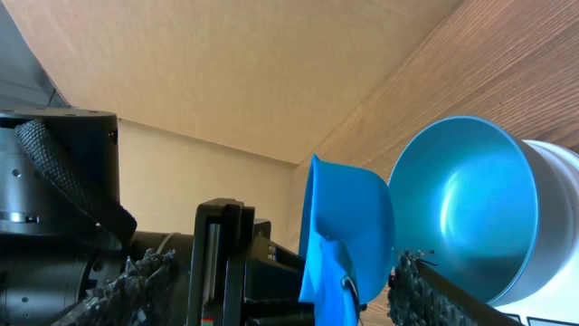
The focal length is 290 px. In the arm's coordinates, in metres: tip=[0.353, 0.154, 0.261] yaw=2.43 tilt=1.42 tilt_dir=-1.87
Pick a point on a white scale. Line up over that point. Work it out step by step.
White scale: at (549, 307)
Going straight down, the gripper lands: right of the picture
Error right in the picture ≈ -0.077 m
Error up in the picture ≈ 0.029 m
Picture right, in the arm's axes = (cos(yaw), sin(yaw)) = (cos(2.43), sin(2.43)) = (-0.757, 0.653)
Picture up, in the arm's axes = (-sin(yaw), cos(yaw)) = (-0.653, -0.757)
Move = error right × picture right + error up × picture up = -0.077 × (-0.757, 0.653) + 0.029 × (-0.653, -0.757) = (0.039, -0.072) m
Goal = tip + move = (0.353, 0.154) + (0.039, -0.072) = (0.392, 0.082) m
Distance to move = √(0.039² + (-0.072)²) = 0.082 m
Lined up before moving (within 0.02 m)? 0.082 ≥ 0.02, so no
